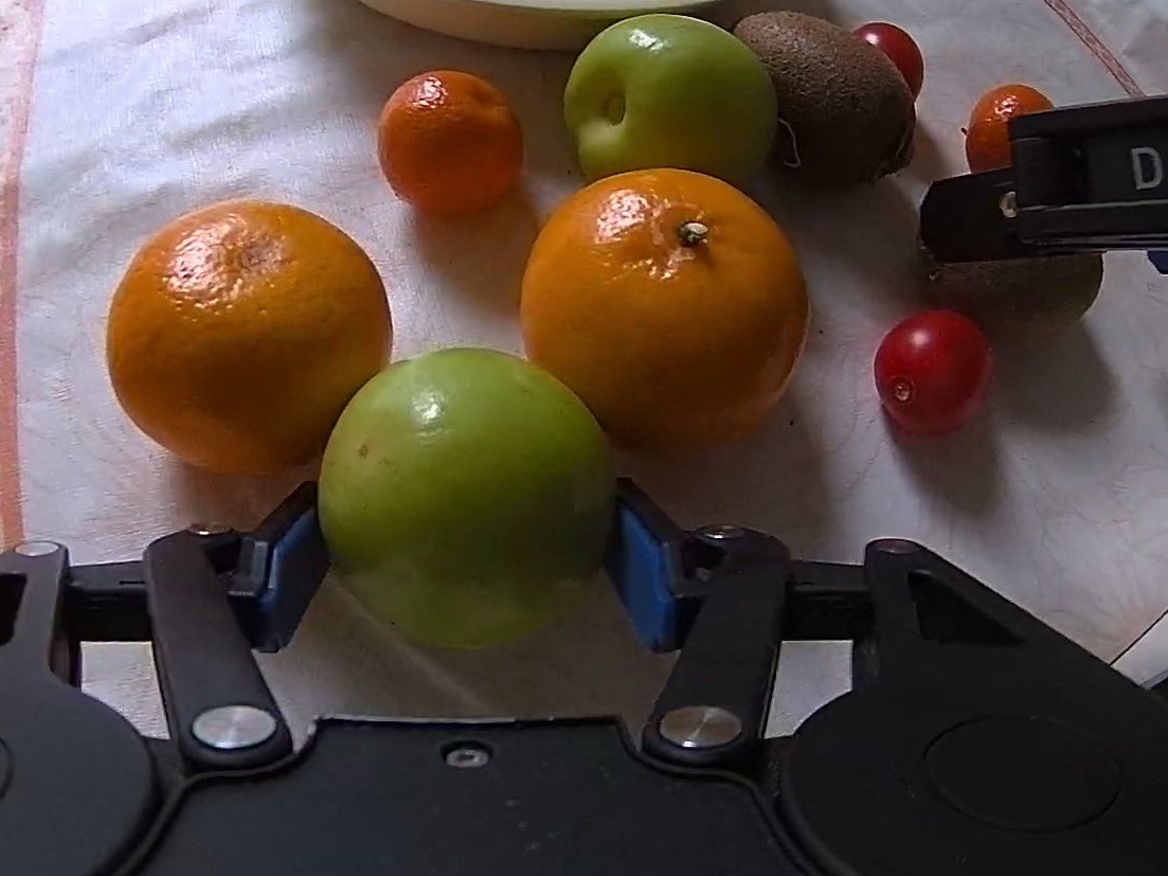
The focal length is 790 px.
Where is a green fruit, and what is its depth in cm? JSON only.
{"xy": [465, 511], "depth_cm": 11.1}
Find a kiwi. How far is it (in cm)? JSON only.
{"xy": [847, 109], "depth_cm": 18.6}
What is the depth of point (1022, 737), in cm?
5.1
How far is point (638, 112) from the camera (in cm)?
17.7
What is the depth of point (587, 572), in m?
0.12
